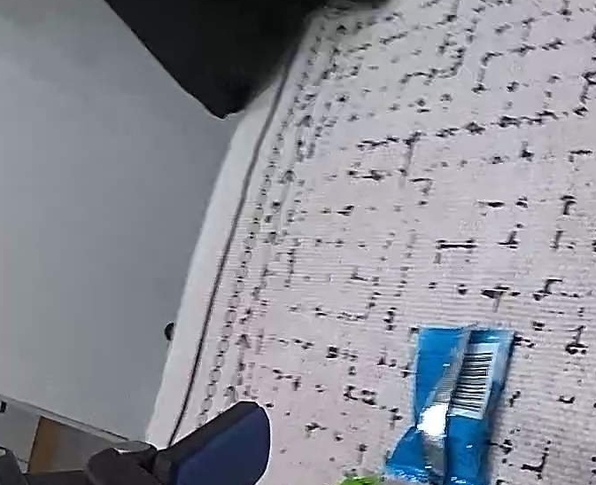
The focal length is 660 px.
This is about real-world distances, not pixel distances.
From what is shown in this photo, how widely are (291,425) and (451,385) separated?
13.0 cm

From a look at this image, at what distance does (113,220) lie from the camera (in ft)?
4.641

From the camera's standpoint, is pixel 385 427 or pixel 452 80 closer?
pixel 385 427

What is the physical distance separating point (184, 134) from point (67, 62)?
327 millimetres

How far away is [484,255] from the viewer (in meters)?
0.263

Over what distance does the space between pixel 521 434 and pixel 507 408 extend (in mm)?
12

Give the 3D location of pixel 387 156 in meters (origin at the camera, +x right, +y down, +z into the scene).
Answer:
(0.047, -0.046, 0.350)

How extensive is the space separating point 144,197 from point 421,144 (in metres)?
1.204

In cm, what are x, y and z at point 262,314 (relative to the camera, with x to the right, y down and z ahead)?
(-2.3, 4.4, 41.1)

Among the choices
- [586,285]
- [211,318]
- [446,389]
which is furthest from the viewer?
[211,318]

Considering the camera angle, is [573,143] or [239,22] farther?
[239,22]

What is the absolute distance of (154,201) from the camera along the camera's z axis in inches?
57.87

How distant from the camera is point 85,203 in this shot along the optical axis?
1383 millimetres

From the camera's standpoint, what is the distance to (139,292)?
1.433 metres

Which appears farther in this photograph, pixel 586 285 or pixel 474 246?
pixel 474 246

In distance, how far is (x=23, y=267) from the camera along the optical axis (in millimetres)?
1298

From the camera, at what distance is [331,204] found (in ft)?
1.247

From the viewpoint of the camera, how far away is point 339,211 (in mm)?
373

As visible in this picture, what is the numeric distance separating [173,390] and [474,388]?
0.312 m

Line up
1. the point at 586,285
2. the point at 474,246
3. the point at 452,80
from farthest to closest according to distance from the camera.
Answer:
1. the point at 452,80
2. the point at 474,246
3. the point at 586,285

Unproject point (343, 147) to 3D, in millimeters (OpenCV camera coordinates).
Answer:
(26, -56, 391)

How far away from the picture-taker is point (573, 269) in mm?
223

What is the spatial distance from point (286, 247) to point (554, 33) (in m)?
0.205
